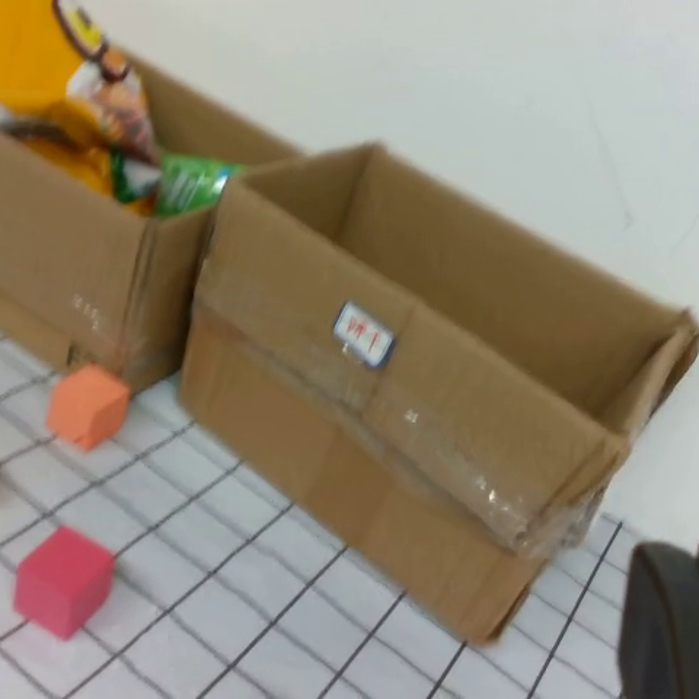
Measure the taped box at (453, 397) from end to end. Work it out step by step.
Physical size ≈ 27.9 cm
Edge pixels: (206, 242), (603, 492)
Apparent size = sqrt((603 - 206)^2 + (492 - 242)^2) = 469 px
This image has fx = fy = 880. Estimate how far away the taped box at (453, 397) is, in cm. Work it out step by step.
Distance = focal length * physical size / apparent size = 880 * 27.9 / 469 = 52.3 cm
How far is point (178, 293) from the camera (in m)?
0.592
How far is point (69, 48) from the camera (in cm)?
60.3
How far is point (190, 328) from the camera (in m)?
0.635
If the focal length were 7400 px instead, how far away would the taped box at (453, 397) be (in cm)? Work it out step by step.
Distance = focal length * physical size / apparent size = 7400 * 27.9 / 469 = 440.2 cm
